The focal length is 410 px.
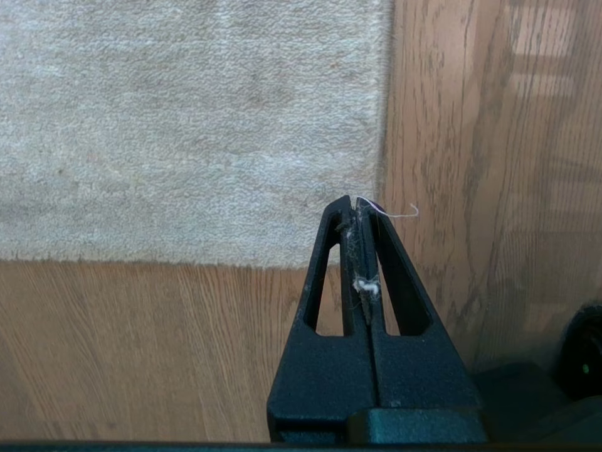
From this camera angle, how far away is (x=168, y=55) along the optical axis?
1.292 ft

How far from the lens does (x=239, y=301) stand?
518 millimetres

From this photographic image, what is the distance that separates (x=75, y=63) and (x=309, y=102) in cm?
23.1

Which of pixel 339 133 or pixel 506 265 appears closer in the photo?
pixel 339 133

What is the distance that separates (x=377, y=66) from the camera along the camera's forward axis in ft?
1.265

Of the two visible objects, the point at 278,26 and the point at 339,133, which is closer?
the point at 278,26

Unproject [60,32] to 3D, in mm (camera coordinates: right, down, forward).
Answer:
(-228, -183, 394)

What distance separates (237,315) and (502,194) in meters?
0.350

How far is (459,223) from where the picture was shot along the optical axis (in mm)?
454

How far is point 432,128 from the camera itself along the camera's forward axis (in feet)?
1.358

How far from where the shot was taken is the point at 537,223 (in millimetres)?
446

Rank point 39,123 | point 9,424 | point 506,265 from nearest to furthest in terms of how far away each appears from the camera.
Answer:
point 39,123, point 506,265, point 9,424

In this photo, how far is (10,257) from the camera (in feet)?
1.686

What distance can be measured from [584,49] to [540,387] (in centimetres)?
34.8

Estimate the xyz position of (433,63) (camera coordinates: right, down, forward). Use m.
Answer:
(0.128, -0.157, 0.389)

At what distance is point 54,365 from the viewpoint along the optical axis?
596 mm

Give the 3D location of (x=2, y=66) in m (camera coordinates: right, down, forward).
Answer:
(-0.295, -0.158, 0.413)

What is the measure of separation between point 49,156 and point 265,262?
0.854 ft

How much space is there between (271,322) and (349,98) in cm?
29.7

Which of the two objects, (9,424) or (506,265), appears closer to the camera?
(506,265)

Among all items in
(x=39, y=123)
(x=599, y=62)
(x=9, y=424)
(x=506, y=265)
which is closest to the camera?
(x=599, y=62)

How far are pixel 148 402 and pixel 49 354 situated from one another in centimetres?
15.7

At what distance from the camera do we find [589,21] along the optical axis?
0.362 m
